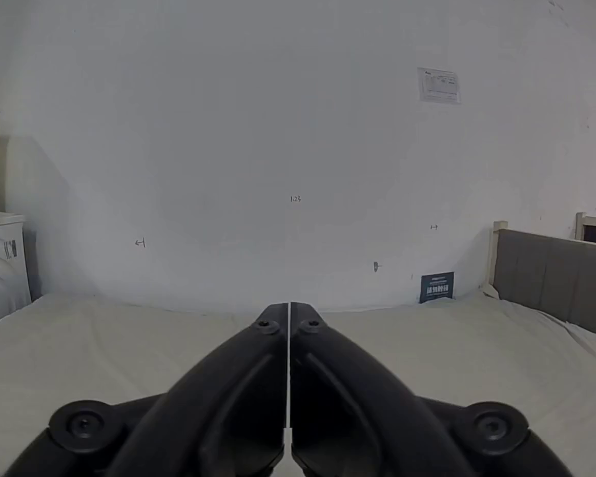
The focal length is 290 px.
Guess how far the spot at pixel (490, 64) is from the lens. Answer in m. 1.107
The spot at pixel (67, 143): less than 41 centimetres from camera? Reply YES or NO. NO.
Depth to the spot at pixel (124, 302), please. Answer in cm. 112.1
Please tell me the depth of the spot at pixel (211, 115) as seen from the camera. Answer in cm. 105.2
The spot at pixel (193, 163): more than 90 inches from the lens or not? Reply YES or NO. NO.
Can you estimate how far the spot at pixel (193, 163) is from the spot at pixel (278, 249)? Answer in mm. 483
